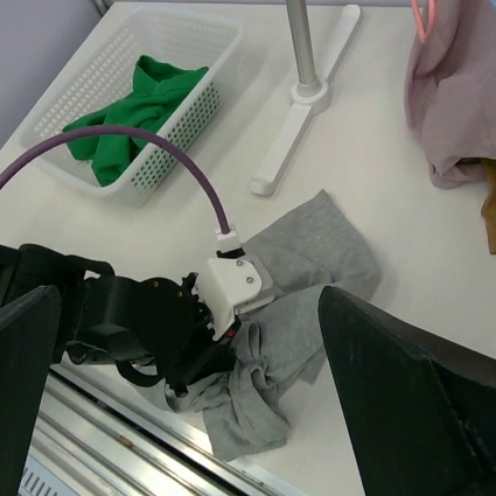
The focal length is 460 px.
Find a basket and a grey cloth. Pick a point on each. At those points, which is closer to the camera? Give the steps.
Basket: pixel (184, 39), depth ≈ 77.1 cm
Grey cloth: pixel (312, 251), depth ≈ 57.2 cm
Comparison: 57.2 < 77.1
Closer to the camera: grey cloth
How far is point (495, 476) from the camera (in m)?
0.064
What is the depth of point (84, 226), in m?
0.724
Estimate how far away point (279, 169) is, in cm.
62.8
